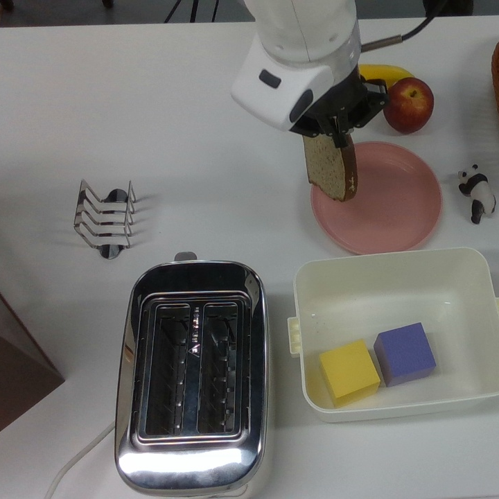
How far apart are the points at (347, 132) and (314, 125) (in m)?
0.040
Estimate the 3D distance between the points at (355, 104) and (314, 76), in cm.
13.5
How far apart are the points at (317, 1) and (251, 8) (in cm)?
5.4
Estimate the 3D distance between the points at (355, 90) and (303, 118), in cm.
9.8
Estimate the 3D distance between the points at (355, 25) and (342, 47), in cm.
2.4
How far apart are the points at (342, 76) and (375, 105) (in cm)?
11.1
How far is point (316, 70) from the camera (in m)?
0.532
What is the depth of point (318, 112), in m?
0.618
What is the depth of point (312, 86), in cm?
54.2
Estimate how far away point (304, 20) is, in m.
0.473
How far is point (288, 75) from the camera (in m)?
0.537
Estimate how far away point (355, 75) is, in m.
0.603
